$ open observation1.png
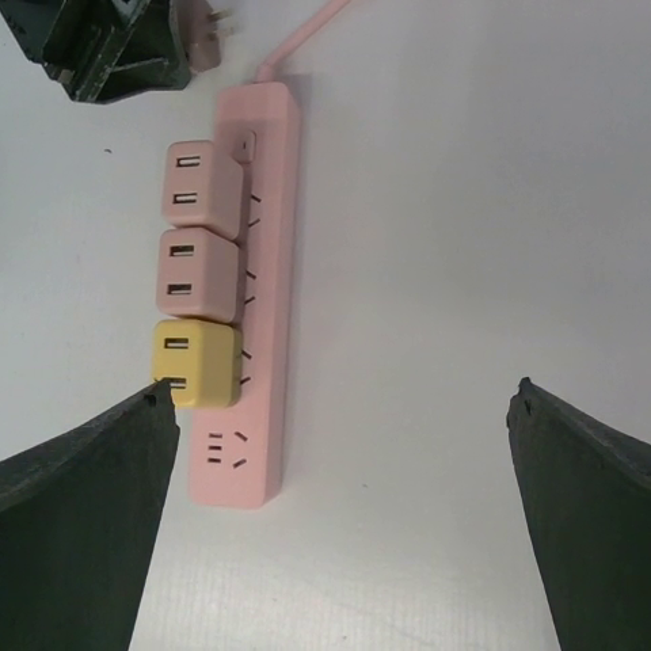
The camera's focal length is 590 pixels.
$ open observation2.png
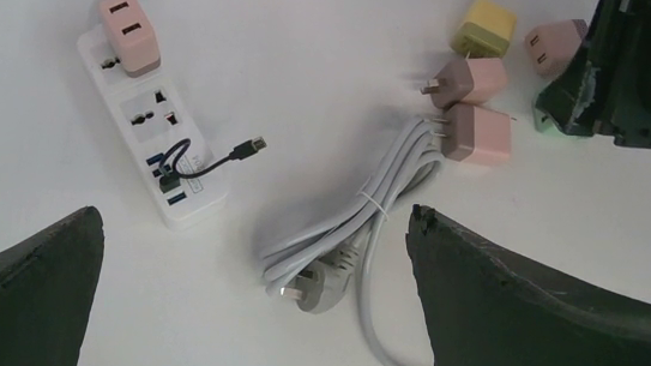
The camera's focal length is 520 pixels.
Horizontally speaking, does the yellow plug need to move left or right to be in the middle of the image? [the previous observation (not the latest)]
right
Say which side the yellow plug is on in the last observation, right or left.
right
